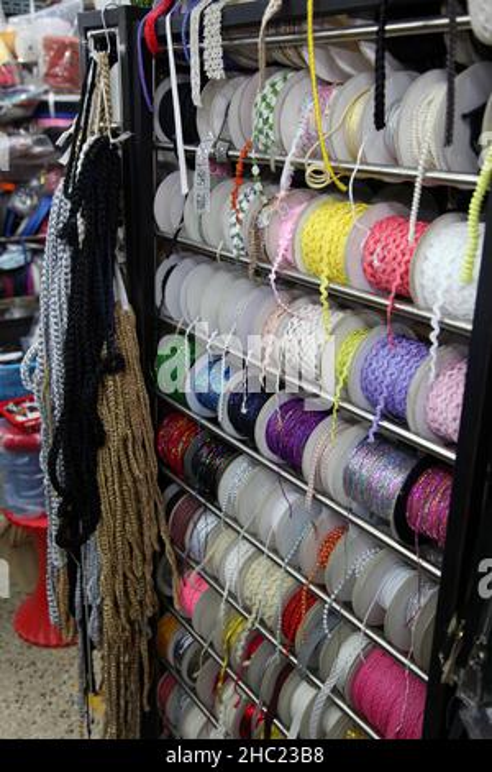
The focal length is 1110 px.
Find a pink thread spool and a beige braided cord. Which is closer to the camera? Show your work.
Pink thread spool: at (389, 697), depth ≈ 127.3 cm
Beige braided cord: at (127, 539), depth ≈ 153.5 cm
Compare the depths: 127.3 < 153.5
Closer to the camera: pink thread spool
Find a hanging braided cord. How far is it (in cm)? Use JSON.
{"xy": [53, 375], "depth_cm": 148.5}
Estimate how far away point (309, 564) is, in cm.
136.4
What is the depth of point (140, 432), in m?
1.513
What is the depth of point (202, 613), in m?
1.561
